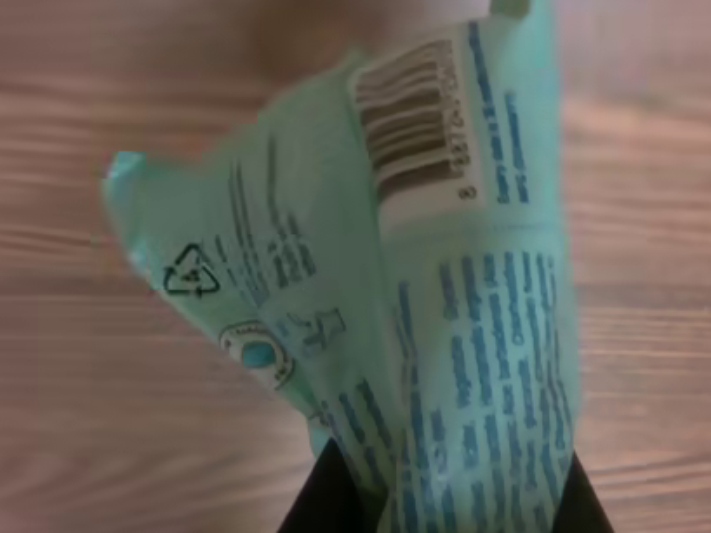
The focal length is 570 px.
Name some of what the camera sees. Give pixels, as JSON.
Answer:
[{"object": "green packet", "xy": [442, 356]}]

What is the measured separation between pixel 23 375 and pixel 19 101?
0.11m

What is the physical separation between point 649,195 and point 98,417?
241 millimetres

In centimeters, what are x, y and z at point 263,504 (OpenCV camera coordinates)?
(-4.3, 11.3, 27.4)

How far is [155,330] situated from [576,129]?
6.87 inches

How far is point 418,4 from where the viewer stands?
0.560 ft

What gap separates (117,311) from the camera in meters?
0.23

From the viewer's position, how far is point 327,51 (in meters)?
0.18

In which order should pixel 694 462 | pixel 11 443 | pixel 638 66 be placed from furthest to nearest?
pixel 11 443
pixel 694 462
pixel 638 66

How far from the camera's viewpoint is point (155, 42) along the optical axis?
183 millimetres

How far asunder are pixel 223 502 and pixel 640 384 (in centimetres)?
19.9

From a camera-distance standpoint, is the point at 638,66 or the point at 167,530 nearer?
the point at 638,66

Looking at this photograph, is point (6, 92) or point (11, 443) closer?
point (6, 92)

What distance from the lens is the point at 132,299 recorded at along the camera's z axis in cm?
22.6

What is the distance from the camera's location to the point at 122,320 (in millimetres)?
231

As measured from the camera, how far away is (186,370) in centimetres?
24.0

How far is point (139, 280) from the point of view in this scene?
22.1 cm

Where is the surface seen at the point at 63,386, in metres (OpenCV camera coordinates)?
(-0.119, 0.050, 0.248)
